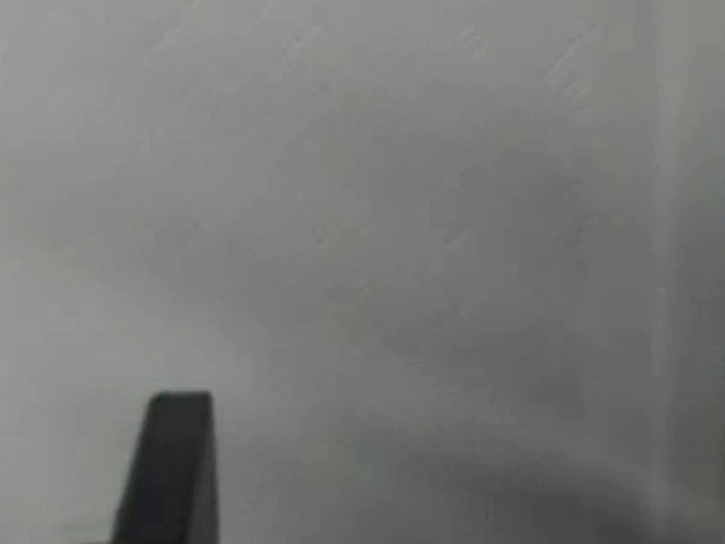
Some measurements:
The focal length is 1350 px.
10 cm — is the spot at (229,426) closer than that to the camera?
no
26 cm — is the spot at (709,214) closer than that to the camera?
yes
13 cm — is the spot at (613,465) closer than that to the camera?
no
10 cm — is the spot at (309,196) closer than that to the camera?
no
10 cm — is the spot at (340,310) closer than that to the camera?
no
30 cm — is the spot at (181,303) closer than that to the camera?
yes
